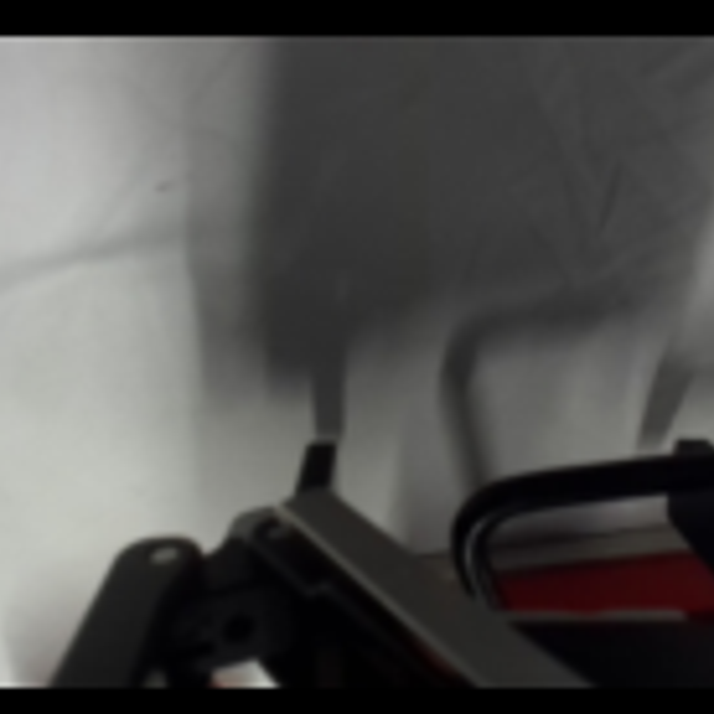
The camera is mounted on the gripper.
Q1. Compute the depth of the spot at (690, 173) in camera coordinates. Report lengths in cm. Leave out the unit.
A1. 14.0

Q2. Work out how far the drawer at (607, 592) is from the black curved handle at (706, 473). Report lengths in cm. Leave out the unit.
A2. 7.7

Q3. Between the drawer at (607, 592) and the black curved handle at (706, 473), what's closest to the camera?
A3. black curved handle

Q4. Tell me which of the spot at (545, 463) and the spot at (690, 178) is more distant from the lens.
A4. spot at (545, 463)

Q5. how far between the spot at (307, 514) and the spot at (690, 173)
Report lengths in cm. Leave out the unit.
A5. 11.4

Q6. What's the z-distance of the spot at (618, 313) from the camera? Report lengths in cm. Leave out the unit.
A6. 15.6

